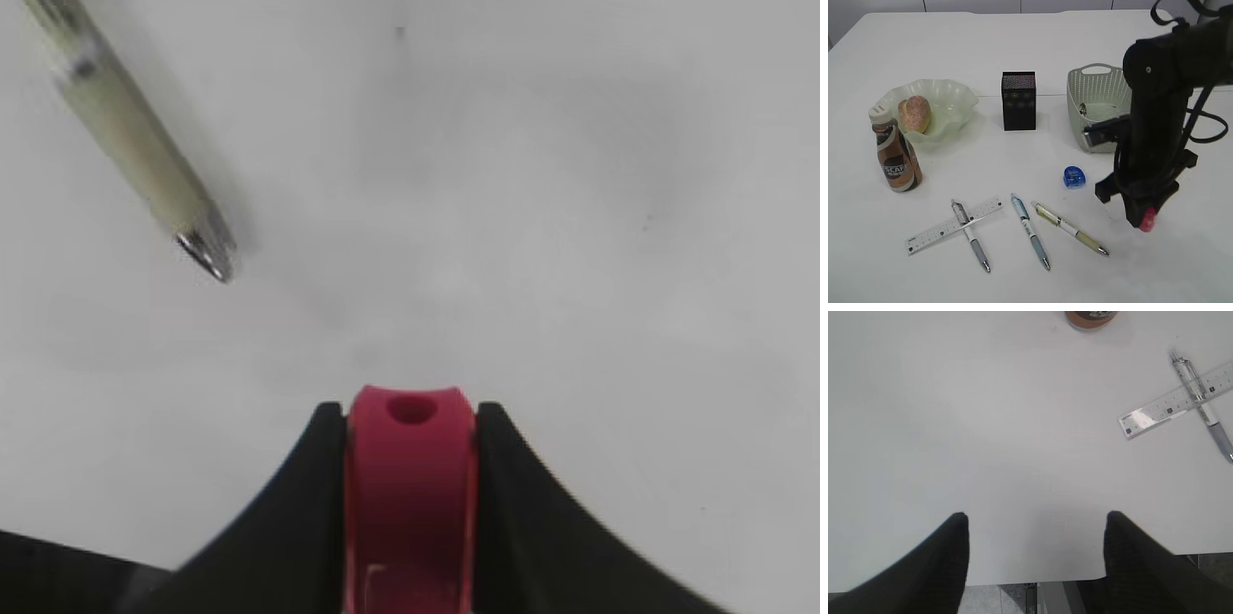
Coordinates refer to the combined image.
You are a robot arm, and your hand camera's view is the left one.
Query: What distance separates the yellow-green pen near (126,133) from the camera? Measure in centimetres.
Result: 14.3 centimetres.
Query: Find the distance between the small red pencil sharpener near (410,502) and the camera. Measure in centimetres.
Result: 9.3 centimetres.
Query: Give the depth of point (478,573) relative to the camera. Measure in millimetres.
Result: 100 millimetres.
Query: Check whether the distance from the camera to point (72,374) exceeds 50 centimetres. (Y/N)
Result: N.
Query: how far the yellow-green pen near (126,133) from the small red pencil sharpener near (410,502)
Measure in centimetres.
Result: 10.2 centimetres.
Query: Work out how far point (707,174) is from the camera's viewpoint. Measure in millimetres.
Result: 162 millimetres.
